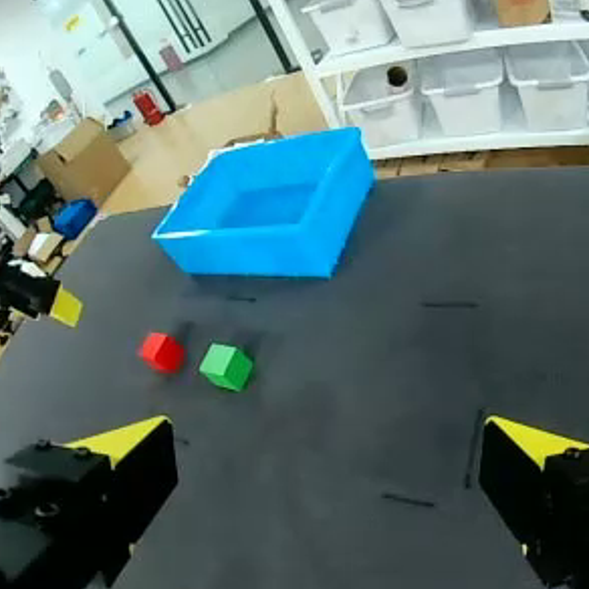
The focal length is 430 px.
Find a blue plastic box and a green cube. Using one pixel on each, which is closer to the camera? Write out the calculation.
Blue plastic box: at (269, 208), depth ≈ 54.3 cm
Green cube: at (228, 364), depth ≈ 35.1 cm
Compare the depths: 35.1 < 54.3
Closer: green cube
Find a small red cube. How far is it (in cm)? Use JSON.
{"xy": [160, 349], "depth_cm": 40.1}
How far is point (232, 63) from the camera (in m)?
3.451
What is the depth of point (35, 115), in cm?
370.6
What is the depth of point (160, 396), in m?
0.394
